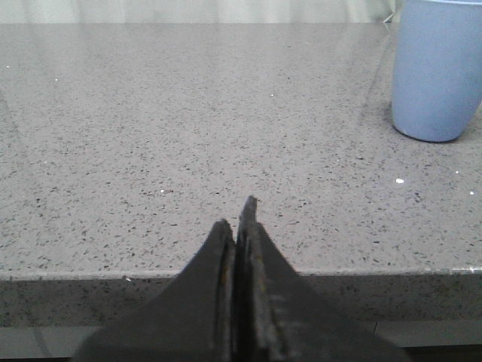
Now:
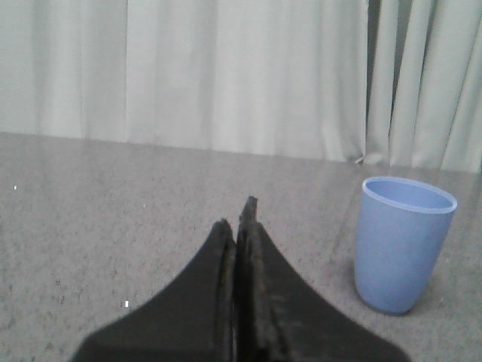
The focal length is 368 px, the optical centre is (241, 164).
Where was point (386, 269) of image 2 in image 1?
[433, 89]
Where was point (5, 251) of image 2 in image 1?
[3, 118]
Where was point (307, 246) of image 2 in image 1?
[334, 94]
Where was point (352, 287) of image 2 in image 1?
[389, 125]
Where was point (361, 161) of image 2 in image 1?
[390, 20]
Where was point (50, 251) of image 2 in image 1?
[51, 115]
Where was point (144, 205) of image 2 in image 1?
[150, 72]
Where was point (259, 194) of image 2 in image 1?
[276, 56]
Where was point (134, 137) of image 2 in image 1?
[132, 16]
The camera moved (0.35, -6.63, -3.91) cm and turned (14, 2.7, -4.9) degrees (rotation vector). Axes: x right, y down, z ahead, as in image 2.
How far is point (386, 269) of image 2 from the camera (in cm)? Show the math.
In image 1: (433, 89)
Lens distortion: small
Corrected for the turn = (433, 89) rotated by (-14, -2.7, 4.9) degrees = (411, 196)
Shift in y = 196 - 269 = -73 px
Pixels from centre = 196 - 164 = 32 px
Depth = (focal length * move down - pixels from centre * move ahead) / shift = (368 * (-6.63) - 32 * (-3.91)) / (-73) = (-2439.84 - (-125.12)) / (-73) = -2314.72 / (-73) = 31.7 cm
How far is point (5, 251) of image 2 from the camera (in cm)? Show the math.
In image 1: (3, 118)
Lens distortion: small
Corrected for the turn = (3, 118) rotated by (-14, -2.7, 4.9) degrees = (-19, 187)
Shift in y = 187 - 251 = -64 px
Pixels from centre = 187 - 164 = 23 px
Depth = (focal length * move down - pixels from centre * move ahead) / shift = (368 * (-6.63) - 23 * (-3.91)) / (-64) = (-2439.84 - (-89.93)) / (-64) = -2349.91 / (-64) = 36.7 cm
